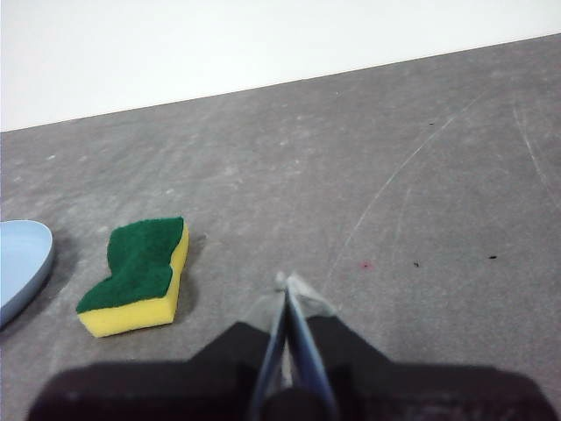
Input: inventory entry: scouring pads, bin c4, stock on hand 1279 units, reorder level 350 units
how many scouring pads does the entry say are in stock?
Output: 1279 units
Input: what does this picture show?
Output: it shows a gripper's view of a scuffed grey surface with a green and yellow sponge and part of a light blue dish on it.
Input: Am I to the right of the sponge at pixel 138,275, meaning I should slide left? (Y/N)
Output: Y
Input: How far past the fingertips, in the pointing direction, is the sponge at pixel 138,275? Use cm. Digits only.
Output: 14.6
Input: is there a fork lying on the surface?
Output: no, there's no fork in view.
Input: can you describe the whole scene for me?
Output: a green and yellow sponge sits on a worn dark grey surface with scratches and a few small spots on it. part of a light blue round dish shows at the left edge, and the dark gripper is blurry at the bottom. the background behind the surface is plain white.
